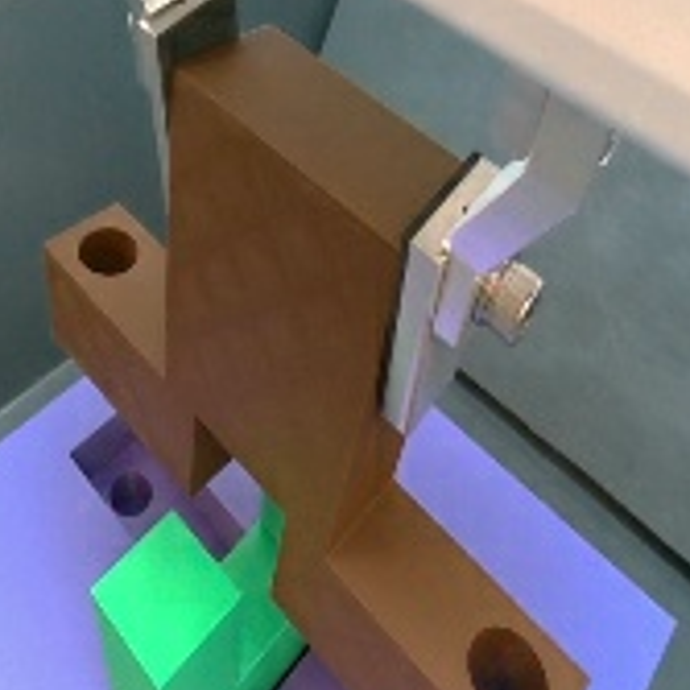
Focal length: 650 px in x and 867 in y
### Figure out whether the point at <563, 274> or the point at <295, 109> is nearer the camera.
point at <295, 109>

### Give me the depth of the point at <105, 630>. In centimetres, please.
17.1

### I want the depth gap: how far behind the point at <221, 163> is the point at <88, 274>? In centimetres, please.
6.2

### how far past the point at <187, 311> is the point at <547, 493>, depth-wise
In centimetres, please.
19.8

